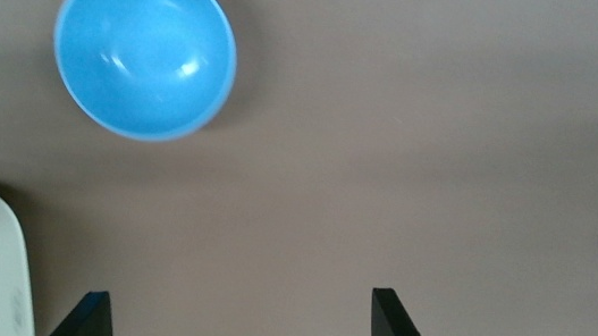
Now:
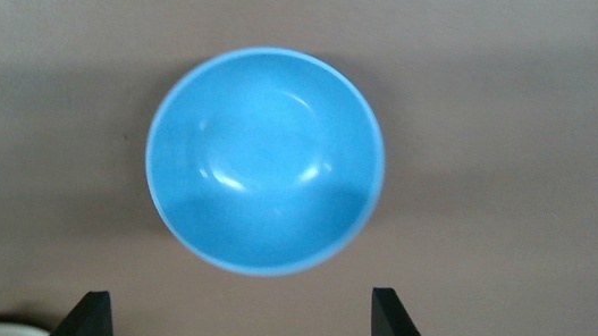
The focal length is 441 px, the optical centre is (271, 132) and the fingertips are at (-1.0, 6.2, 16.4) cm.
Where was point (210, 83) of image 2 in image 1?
out of view
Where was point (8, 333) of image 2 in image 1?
out of view
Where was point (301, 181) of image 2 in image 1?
[177, 74]
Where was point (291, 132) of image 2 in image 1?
[172, 36]
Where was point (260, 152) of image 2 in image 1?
[148, 49]
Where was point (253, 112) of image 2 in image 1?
[144, 17]
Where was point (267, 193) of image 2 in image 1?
[152, 81]
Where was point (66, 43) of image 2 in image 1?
out of view
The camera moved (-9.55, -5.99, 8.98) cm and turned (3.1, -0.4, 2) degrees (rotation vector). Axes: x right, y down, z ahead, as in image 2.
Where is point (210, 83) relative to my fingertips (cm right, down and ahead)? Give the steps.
Same point in image 1: out of view, so can't triangulate
Depth by eye ≈ 25.2 cm
Right of the camera = (x − centre x) × depth ÷ focal length = (210 − 271) × 25.2 ÷ 441 = -3.5 cm
Down from the camera = (y − centre y) × depth ÷ focal length = (83 − 132) × 25.2 ÷ 441 = -2.8 cm
From the fingertips = (right, down, depth) − fingertips = (-3.5, -2.8, 25.2) − (-1.0, 6.2, 16.4) = (-2.5, -9.0, 8.8) cm
Between the fingers? no
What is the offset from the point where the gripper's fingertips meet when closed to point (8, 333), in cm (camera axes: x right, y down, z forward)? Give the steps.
Same point in image 1: out of view, so can't triangulate
Depth by eye ≈ 30.4 cm
Right of the camera ≈ -18.3 cm
Down from the camera ≈ 14.0 cm
From the fingertips = (right, down, depth) − fingertips = (-18.3, 14.0, 30.4) − (-1.0, 6.2, 16.4) = (-17.3, 7.8, 14.0) cm
Between the fingers? no
